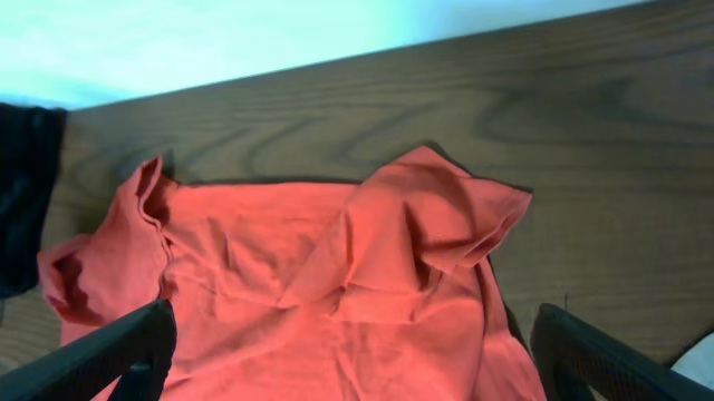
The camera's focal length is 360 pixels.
Left or right of the claw is the orange cloth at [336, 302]?
Left.
